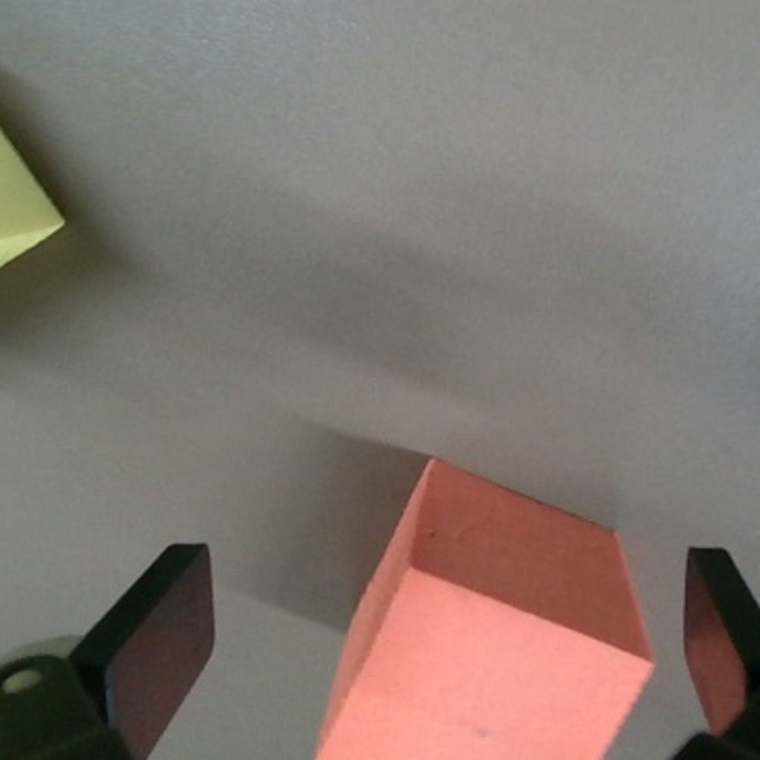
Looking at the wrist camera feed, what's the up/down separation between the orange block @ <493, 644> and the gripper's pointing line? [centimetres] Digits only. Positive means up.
-2.0

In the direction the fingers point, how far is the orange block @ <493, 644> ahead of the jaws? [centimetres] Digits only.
1.6

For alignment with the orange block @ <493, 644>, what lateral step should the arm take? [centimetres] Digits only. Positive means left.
-0.9

